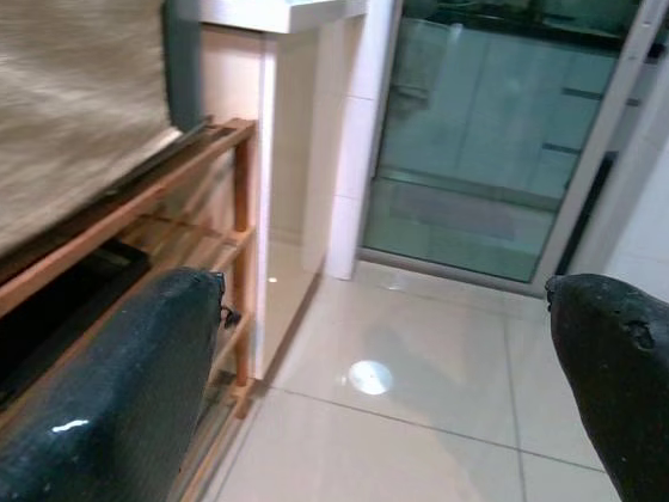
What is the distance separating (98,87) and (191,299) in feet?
1.274

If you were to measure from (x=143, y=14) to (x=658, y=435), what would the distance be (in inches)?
19.50

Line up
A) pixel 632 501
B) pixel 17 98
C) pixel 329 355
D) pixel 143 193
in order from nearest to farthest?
pixel 632 501
pixel 17 98
pixel 143 193
pixel 329 355

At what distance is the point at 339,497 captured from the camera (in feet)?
2.889

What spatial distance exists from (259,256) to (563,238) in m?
0.913

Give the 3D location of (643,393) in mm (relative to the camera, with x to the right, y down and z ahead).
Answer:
(46, 21, 70)

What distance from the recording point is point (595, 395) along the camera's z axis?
8.3cm

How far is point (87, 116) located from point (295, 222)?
58.9 cm

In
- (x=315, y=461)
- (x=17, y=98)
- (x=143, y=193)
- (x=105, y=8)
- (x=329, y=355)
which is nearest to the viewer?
(x=17, y=98)

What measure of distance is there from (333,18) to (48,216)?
0.642m

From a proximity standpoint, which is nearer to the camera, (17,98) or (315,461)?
(17,98)

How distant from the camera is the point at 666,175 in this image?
41.27 inches

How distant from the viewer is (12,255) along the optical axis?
0.367 metres

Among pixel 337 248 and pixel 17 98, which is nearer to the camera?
pixel 17 98

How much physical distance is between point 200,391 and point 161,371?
0.024 metres

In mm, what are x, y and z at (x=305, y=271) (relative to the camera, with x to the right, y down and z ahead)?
(-68, 49, 1141)

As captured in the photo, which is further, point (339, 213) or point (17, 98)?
point (339, 213)

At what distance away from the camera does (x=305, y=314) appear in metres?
1.244

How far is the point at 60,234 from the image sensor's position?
403mm

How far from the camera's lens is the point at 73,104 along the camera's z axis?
37.8cm

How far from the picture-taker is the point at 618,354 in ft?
0.248

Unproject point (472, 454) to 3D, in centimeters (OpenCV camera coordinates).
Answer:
(27.7, 40.8, 96.4)

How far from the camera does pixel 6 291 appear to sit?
348mm
